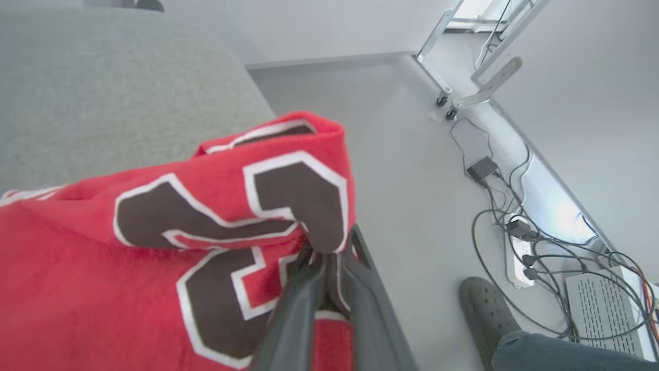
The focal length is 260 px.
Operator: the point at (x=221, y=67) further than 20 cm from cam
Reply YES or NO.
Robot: YES
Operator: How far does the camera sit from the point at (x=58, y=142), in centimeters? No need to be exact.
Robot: 19 cm
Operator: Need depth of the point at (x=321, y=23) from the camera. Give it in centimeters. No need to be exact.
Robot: 66 cm
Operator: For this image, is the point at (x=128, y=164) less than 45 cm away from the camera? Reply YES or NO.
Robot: YES
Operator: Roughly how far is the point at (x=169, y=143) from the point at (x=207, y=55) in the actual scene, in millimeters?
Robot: 157 mm
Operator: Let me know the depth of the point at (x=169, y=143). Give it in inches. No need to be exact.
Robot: 9 in
